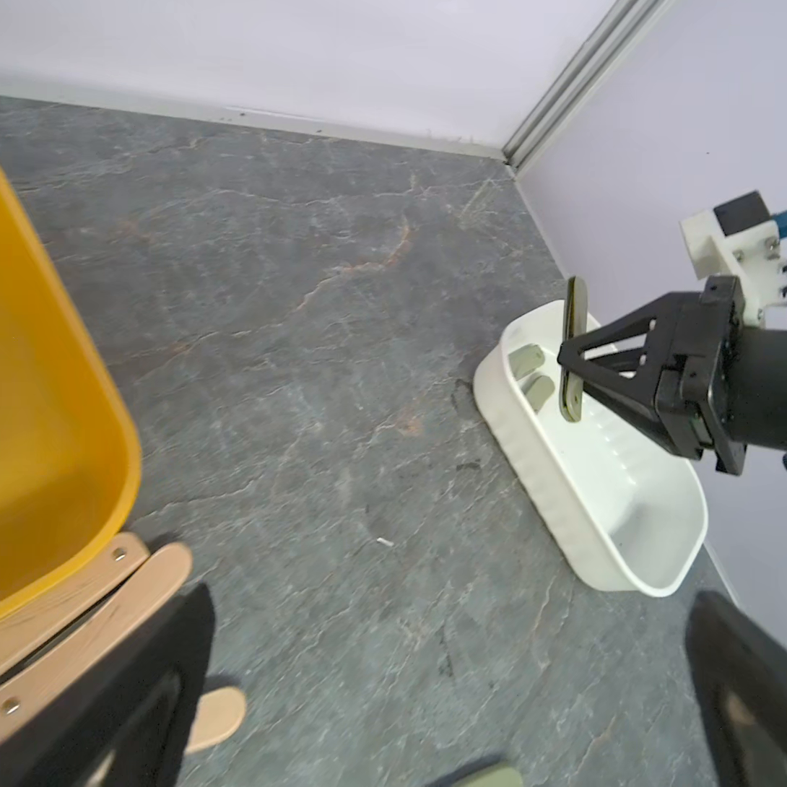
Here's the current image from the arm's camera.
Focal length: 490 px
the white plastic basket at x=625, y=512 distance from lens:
495 mm.
